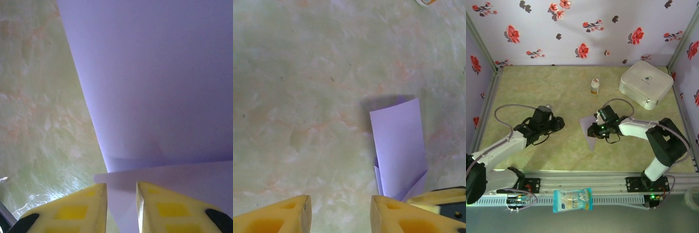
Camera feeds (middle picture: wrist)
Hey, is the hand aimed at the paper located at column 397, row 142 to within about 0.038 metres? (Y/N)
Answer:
N
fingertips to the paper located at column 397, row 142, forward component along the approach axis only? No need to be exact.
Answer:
Still 0.14 metres.
